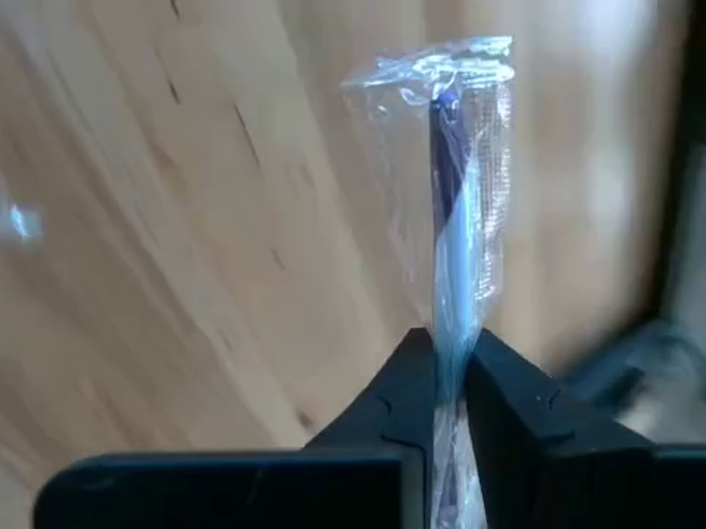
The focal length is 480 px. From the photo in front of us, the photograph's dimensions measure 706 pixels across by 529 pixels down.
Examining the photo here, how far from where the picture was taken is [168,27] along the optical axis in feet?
0.393

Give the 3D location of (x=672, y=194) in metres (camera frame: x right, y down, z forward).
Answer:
(0.189, -0.041, 0.259)

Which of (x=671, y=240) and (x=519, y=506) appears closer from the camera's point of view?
(x=519, y=506)

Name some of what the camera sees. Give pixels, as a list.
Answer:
- wrapped toothbrush (459, 177)

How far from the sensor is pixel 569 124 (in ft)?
0.674

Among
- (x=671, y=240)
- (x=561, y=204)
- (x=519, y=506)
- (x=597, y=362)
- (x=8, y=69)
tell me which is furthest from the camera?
(x=597, y=362)

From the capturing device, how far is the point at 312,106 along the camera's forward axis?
0.478 ft

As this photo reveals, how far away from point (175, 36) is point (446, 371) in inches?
4.05

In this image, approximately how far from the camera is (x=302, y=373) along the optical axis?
0.628ft

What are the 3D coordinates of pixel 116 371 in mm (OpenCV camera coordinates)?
(-71, 32, 153)

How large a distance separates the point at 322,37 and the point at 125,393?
12.4 centimetres

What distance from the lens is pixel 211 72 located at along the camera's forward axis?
129 mm

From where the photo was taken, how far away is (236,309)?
164 mm

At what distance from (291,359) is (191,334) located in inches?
1.60

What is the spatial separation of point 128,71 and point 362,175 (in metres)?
0.074

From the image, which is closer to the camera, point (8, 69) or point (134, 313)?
point (8, 69)

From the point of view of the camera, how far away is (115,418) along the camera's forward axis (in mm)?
160

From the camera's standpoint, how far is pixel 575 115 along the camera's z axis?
0.205m
